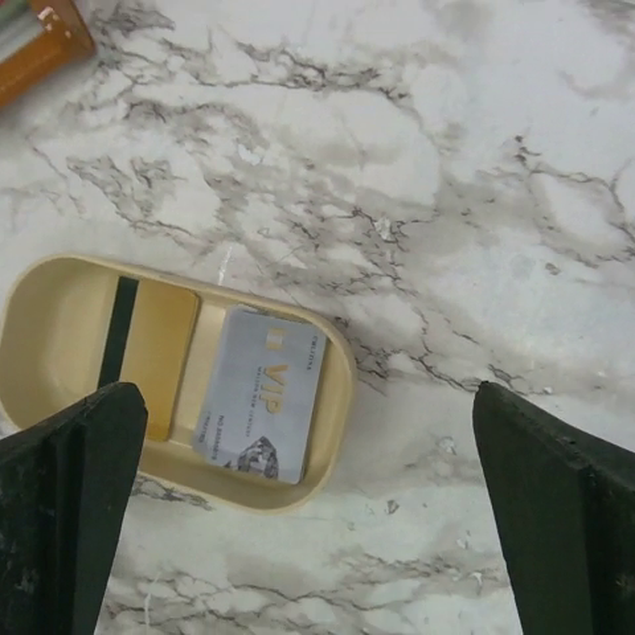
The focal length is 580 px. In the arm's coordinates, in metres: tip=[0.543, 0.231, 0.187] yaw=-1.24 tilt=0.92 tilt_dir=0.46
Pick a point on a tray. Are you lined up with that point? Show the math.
Tray: at (340, 398)
Spot straight below the gripper: (367, 366)
Gap right in the image: about -0.013 m
Gap up in the image: about -0.017 m
Image right, in the arm's axes = (cos(yaw), sin(yaw)) = (cos(-1.24), sin(-1.24)) = (0.325, -0.946)
Image up, in the arm's axes = (-sin(yaw), cos(yaw)) = (0.946, 0.325)
Move = gap right * image right + gap up * image up = -0.013 * (0.325, -0.946) + (-0.017) * (0.946, 0.325) = (-0.020, 0.007) m
New position = tip + move = (0.543, 0.231) + (-0.020, 0.007) = (0.523, 0.238) m
Length of the move = sqrt((-0.020)^2 + 0.007^2) = 0.021 m
Lined up (within 0.02 m)? 0.021 >= 0.02, so no
